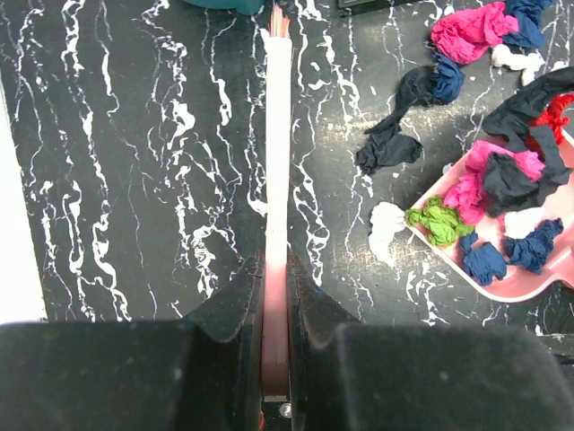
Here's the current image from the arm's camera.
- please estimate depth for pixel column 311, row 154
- 40.2 cm
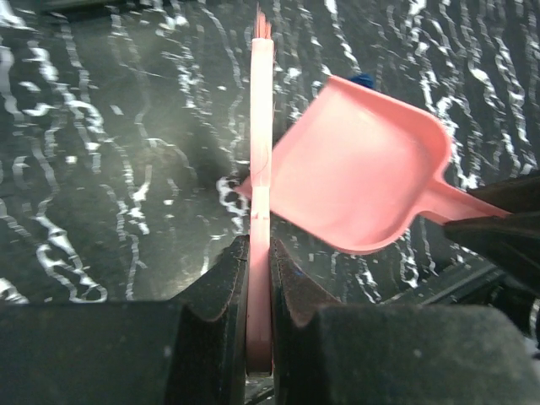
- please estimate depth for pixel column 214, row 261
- 33.1 cm
